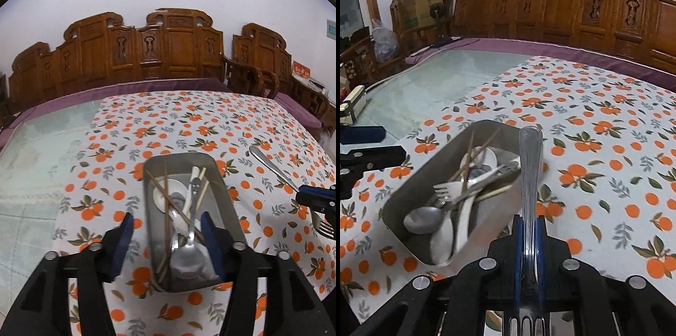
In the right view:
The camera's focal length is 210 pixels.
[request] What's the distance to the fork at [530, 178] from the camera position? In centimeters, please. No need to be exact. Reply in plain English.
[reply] 14 centimetres.
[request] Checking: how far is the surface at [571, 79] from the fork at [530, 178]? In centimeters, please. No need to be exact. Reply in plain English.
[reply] I get 48 centimetres.
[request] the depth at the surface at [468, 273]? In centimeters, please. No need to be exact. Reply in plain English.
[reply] Roughly 7 centimetres.
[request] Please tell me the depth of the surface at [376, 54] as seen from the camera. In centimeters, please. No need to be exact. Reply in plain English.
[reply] That's 142 centimetres.
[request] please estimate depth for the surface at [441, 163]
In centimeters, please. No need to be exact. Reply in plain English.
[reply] Roughly 29 centimetres.
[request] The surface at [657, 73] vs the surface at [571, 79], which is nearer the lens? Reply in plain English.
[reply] The closer one is the surface at [571, 79].
